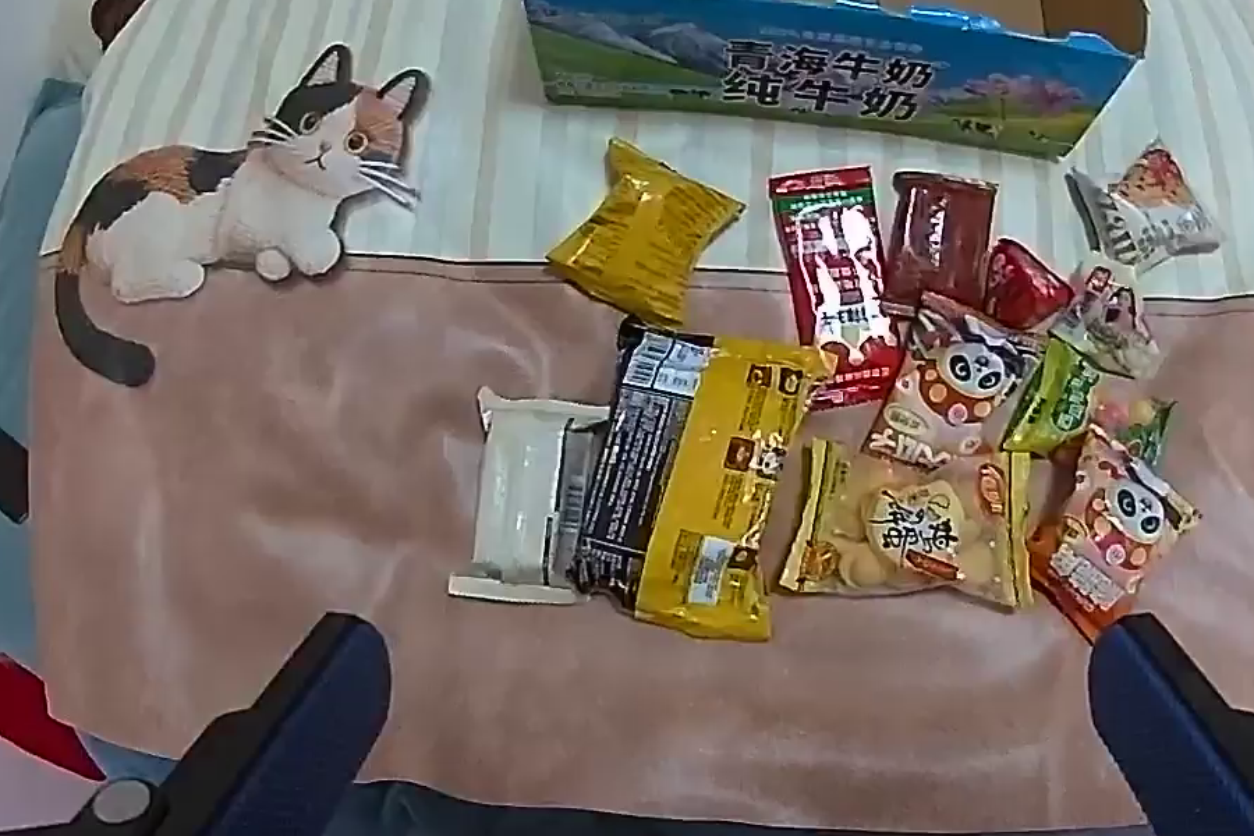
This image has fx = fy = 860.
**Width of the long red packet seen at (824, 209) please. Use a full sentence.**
The width across the long red packet seen at (824, 209) works out to 5.6 cm.

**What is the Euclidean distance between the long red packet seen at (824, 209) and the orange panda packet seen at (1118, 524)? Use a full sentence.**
The distance of the long red packet seen at (824, 209) from the orange panda packet seen at (1118, 524) is about 25.5 cm.

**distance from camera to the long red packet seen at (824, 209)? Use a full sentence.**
Relative to the camera, the long red packet seen at (824, 209) sits at a depth of 51.7 cm.

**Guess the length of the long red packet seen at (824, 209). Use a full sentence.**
The real-world length of the long red packet seen at (824, 209) comes to approximately 14.6 cm.

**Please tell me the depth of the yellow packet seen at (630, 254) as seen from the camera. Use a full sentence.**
The z-distance from the camera to the yellow packet seen at (630, 254) is 48.8 cm.

